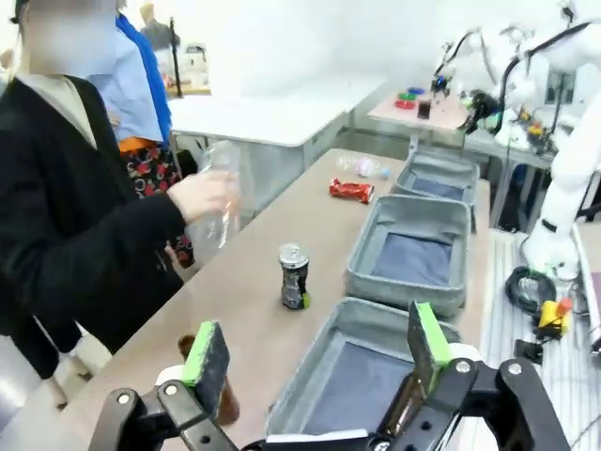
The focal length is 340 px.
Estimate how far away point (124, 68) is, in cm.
111.2
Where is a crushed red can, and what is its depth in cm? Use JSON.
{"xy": [349, 191], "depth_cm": 93.9}
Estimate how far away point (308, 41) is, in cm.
279.3
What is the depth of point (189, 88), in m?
2.22
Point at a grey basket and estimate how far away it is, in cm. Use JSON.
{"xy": [437, 169], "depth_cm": 102.4}
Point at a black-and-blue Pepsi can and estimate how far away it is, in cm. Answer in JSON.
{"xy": [293, 276], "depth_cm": 58.3}
